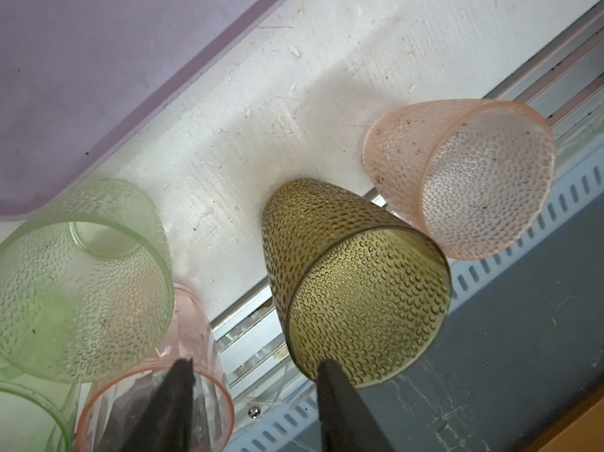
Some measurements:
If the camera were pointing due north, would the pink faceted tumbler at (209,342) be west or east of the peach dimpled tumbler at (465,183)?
west
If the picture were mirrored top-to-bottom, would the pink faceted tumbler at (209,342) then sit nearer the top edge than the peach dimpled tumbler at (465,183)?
yes
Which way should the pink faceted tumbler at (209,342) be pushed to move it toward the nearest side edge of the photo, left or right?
left
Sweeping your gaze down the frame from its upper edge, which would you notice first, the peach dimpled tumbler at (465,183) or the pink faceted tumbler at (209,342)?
the peach dimpled tumbler
